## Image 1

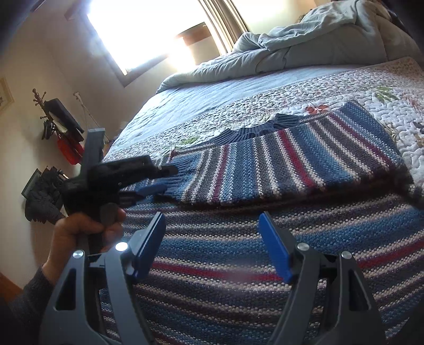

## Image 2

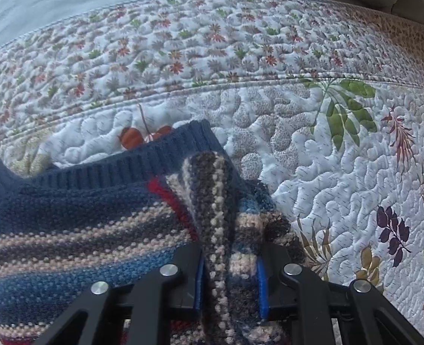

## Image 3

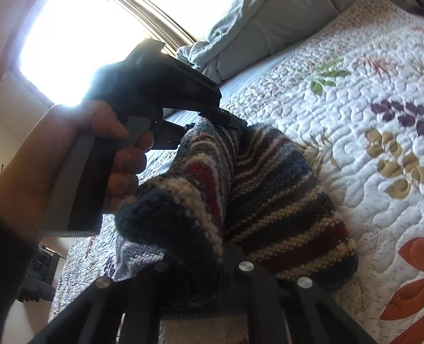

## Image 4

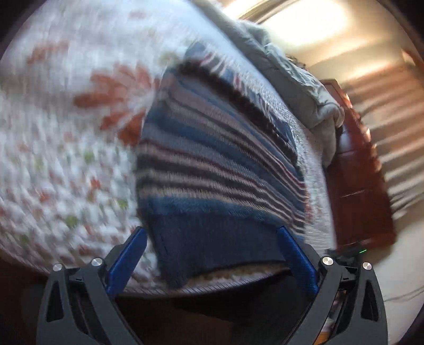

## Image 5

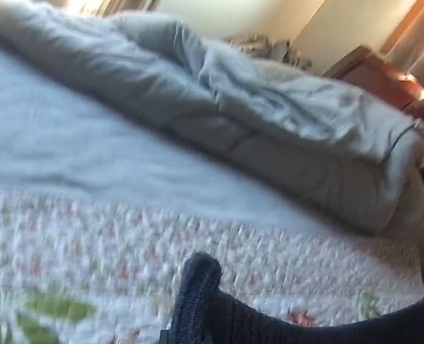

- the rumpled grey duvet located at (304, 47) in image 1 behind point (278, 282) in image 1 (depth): 12.3 inches.
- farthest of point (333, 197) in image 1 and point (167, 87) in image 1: Point (167, 87) in image 1.
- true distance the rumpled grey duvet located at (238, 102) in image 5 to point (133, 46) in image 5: 14.8 inches.
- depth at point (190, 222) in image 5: 20.0 inches.
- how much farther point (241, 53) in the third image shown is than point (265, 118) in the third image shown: 9.0 inches.
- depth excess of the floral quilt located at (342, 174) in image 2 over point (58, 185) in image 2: 2.3 inches.
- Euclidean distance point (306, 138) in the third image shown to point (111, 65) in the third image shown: 9.1 inches.
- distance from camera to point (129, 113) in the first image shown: 81.4 inches.
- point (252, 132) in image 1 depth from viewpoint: 12.3 inches.
